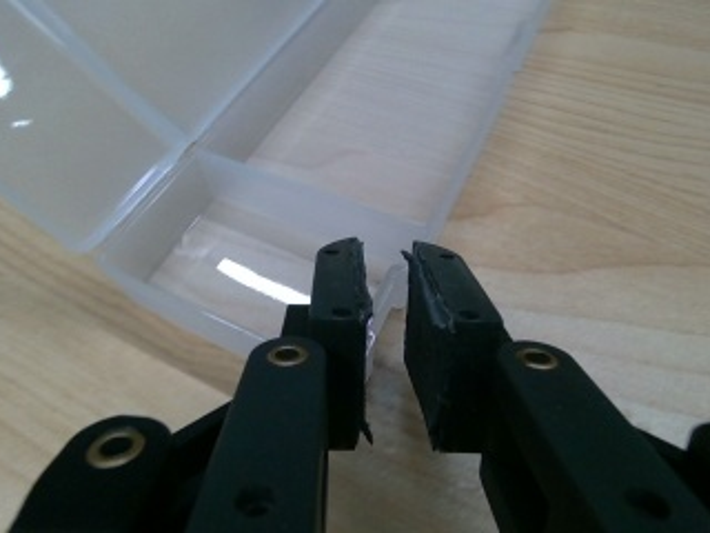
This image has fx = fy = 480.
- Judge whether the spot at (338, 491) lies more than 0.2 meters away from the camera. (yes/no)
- No.
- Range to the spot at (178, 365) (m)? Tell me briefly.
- Close to 0.121 meters.
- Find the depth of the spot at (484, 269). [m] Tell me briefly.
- 0.133 meters from the camera.
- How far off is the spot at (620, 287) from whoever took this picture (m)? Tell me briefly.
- About 0.129 meters.
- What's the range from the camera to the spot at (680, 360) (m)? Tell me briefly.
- That's 0.118 meters.
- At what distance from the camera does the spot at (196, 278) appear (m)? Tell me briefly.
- The depth is 0.129 meters.
